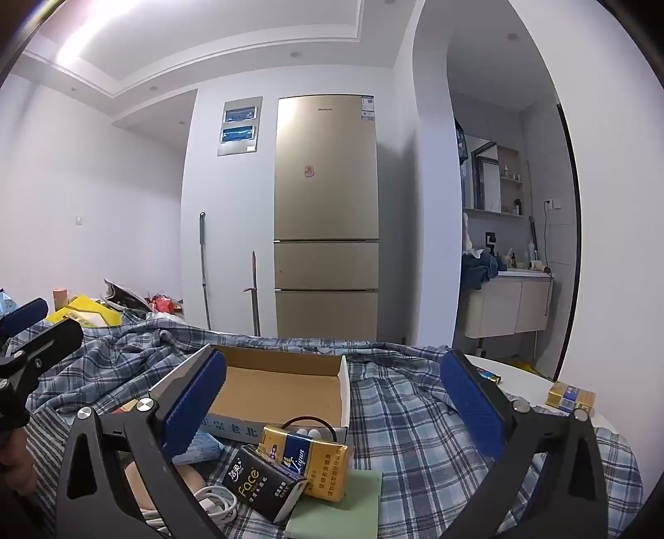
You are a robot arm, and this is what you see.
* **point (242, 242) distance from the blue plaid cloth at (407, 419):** 5.6 ft
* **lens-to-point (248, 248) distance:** 5.8 ft
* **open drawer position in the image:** Open drawer not visible
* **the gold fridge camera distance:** 4.0 ft
